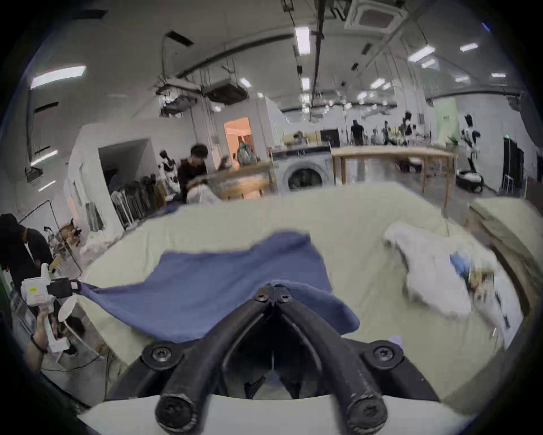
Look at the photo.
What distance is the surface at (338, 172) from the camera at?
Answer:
150.5 cm.
